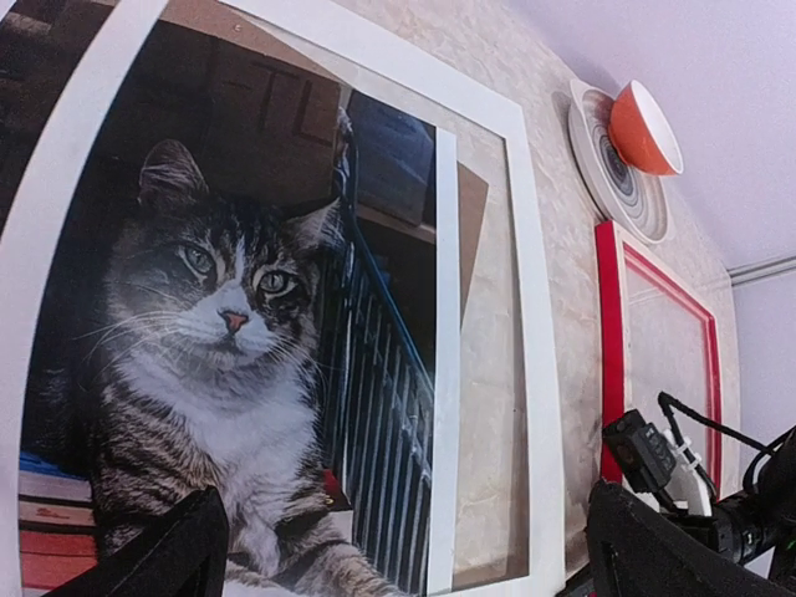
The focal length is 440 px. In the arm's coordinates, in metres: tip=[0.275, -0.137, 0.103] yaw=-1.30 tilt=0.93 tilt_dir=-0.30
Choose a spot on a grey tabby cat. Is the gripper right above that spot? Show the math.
Grey tabby cat: at (192, 398)
Going straight down, the gripper lands at: (273, 475)
Offset right in the picture ≈ -0.034 m
Offset up in the picture ≈ 0.029 m
Picture right, in the arm's axes = (cos(yaw), sin(yaw)) = (cos(-1.30), sin(-1.30)) = (0.267, -0.964)
Picture up, in the arm's axes = (-sin(yaw), cos(yaw)) = (0.964, 0.267)
Move = offset right * picture right + offset up * picture up = -0.034 * (0.267, -0.964) + 0.029 * (0.964, 0.267) = (0.019, 0.041) m
New position = tip + move = (0.275, -0.137) + (0.019, 0.041) = (0.294, -0.096) m
Distance to move = sqrt(0.019^2 + 0.041^2) = 0.045 m
Lined up (within 0.02 m)? 0.045 >= 0.02, so no
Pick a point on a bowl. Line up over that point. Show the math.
Bowl: at (639, 131)
Going straight down, the gripper lands at: (273, 475)
Offset right in the picture ≈ 0.324 m
Offset up in the picture ≈ 0.286 m
Picture right, in the arm's axes = (cos(yaw), sin(yaw)) = (cos(-1.30), sin(-1.30)) = (0.267, -0.964)
Picture up, in the arm's axes = (-sin(yaw), cos(yaw)) = (0.964, 0.267)
Move = offset right * picture right + offset up * picture up = 0.324 * (0.267, -0.964) + 0.286 * (0.964, 0.267) = (0.362, -0.236) m
New position = tip + move = (0.275, -0.137) + (0.362, -0.236) = (0.637, -0.373) m
Distance to move = sqrt(0.362^2 + (-0.236)^2) = 0.432 m
Lined up already (within 0.02 m)? 0.432 >= 0.02, so no
